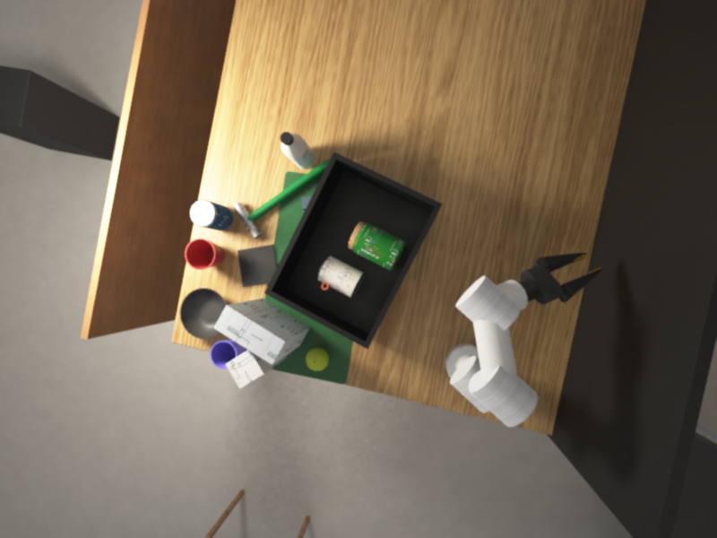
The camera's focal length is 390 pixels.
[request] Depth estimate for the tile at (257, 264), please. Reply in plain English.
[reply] In camera coordinates, the tile at (257, 264) has a depth of 112.5 centimetres.
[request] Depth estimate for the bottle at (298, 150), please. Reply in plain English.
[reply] In camera coordinates, the bottle at (298, 150) has a depth of 97.3 centimetres.
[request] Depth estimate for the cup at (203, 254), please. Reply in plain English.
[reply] In camera coordinates, the cup at (203, 254) has a depth of 113.8 centimetres.
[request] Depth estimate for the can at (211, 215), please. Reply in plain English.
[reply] In camera coordinates, the can at (211, 215) has a depth of 103.2 centimetres.
